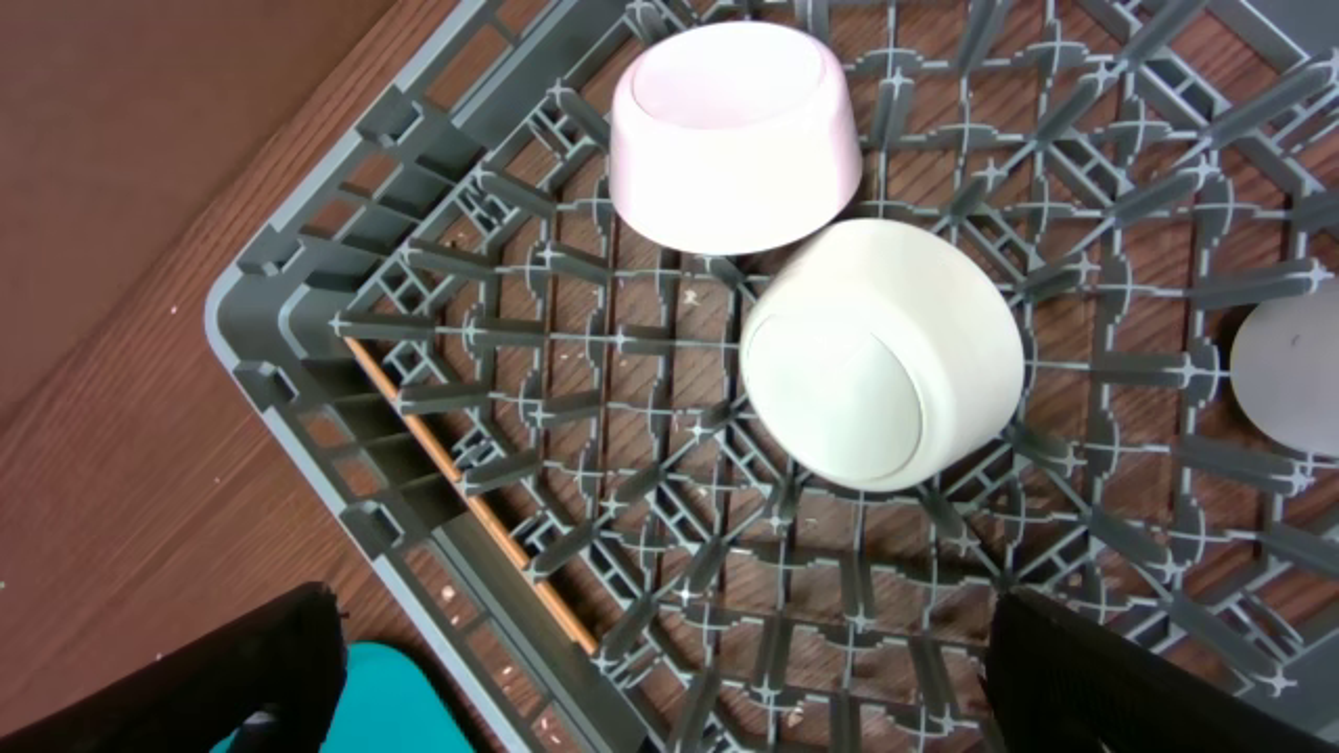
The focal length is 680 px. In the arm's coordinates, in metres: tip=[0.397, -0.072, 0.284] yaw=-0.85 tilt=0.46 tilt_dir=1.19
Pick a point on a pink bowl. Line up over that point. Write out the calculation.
Pink bowl: at (737, 147)
Spot straight below the gripper: (769, 440)
Error right in the picture ≈ -0.010 m
Error up in the picture ≈ 0.118 m
Picture right, in the arm's axes = (cos(yaw), sin(yaw)) = (cos(-0.85), sin(-0.85)) = (0.660, -0.751)
Picture up, in the arm's axes = (-sin(yaw), cos(yaw)) = (0.751, 0.660)
Move = error right × picture right + error up × picture up = -0.010 × (0.660, -0.751) + 0.118 × (0.751, 0.660) = (0.082, 0.085) m
New position = tip + move = (0.397, -0.072) + (0.082, 0.085) = (0.479, 0.013) m
Length of the move = √(0.082² + 0.085²) = 0.118 m
Lined up to begin with (within 0.02 m)? 0.118 ≥ 0.02, so no
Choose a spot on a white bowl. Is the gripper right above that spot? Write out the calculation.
White bowl: at (881, 344)
Spot straight below the gripper: (769, 440)
Error right in the picture ≈ 0.043 m
Error up in the picture ≈ 0.042 m
Picture right, in the arm's axes = (cos(yaw), sin(yaw)) = (cos(-0.85), sin(-0.85)) = (0.660, -0.751)
Picture up, in the arm's axes = (-sin(yaw), cos(yaw)) = (0.751, 0.660)
Move = error right × picture right + error up × picture up = 0.043 × (0.660, -0.751) + 0.042 × (0.751, 0.660) = (0.060, -0.005) m
New position = tip + move = (0.397, -0.072) + (0.060, -0.005) = (0.457, -0.077) m
Length of the move = √(0.060² + (-0.005)²) = 0.060 m
Lined up (within 0.02 m)? 0.060 ≥ 0.02, so no
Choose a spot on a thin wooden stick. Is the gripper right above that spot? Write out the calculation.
Thin wooden stick: at (421, 429)
Spot straight below the gripper: (769, 440)
Error right in the picture ≈ -0.210 m
Error up in the picture ≈ -0.007 m
Picture right, in the arm's axes = (cos(yaw), sin(yaw)) = (cos(-0.85), sin(-0.85)) = (0.660, -0.751)
Picture up, in the arm's axes = (-sin(yaw), cos(yaw)) = (0.751, 0.660)
Move = error right × picture right + error up × picture up = -0.210 × (0.660, -0.751) + (-0.007) × (0.751, 0.660) = (-0.144, 0.153) m
New position = tip + move = (0.397, -0.072) + (-0.144, 0.153) = (0.253, 0.081) m
Length of the move = √((-0.144)² + 0.153²) = 0.210 m
Lined up (within 0.02 m)? 0.210 ≥ 0.02, so no
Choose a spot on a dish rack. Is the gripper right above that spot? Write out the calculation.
Dish rack: at (666, 597)
Spot straight below the gripper: (769, 440)
Error right in the picture ≈ -0.063 m
Error up in the picture ≈ -0.100 m
Picture right, in the arm's axes = (cos(yaw), sin(yaw)) = (cos(-0.85), sin(-0.85)) = (0.660, -0.751)
Picture up, in the arm's axes = (-sin(yaw), cos(yaw)) = (0.751, 0.660)
Move = error right × picture right + error up × picture up = -0.063 × (0.660, -0.751) + (-0.100) × (0.751, 0.660) = (-0.117, -0.019) m
New position = tip + move = (0.397, -0.072) + (-0.117, -0.019) = (0.280, -0.091) m
Length of the move = √((-0.117)² + (-0.019)²) = 0.119 m
Lined up (within 0.02 m)? 0.119 ≥ 0.02, so no
